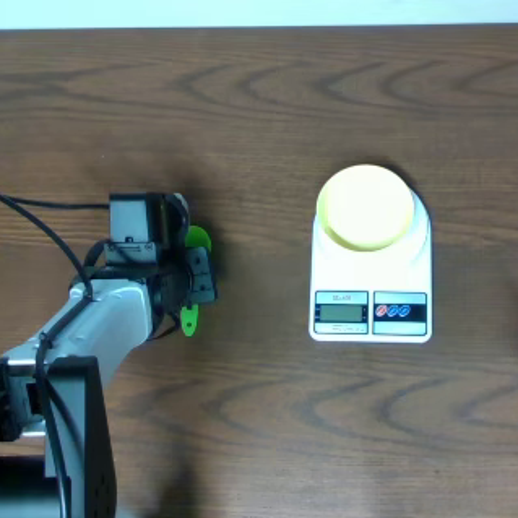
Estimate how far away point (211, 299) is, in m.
0.85
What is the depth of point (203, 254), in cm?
84.9
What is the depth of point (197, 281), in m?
0.85
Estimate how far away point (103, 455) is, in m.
0.49
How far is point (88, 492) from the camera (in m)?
0.47
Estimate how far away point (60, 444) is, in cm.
46.3
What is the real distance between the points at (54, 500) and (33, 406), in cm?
7.4
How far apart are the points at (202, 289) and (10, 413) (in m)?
0.37
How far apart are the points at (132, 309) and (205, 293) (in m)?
0.22
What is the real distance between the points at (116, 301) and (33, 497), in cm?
19.5
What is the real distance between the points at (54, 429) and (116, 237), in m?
0.30
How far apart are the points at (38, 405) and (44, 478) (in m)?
0.06
